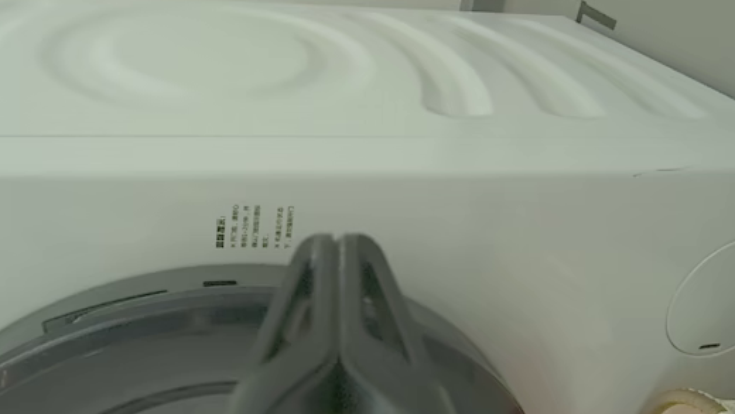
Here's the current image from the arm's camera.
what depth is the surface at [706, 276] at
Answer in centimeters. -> 41.1 centimetres
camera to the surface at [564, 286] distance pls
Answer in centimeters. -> 37.9 centimetres
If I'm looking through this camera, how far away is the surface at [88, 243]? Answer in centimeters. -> 30.3 centimetres
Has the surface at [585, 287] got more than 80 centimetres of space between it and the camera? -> no
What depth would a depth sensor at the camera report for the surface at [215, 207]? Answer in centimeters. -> 31.2 centimetres
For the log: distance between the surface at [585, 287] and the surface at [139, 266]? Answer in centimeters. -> 23.1 centimetres
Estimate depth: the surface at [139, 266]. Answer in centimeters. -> 31.3 centimetres
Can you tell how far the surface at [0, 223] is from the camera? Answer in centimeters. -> 29.2 centimetres
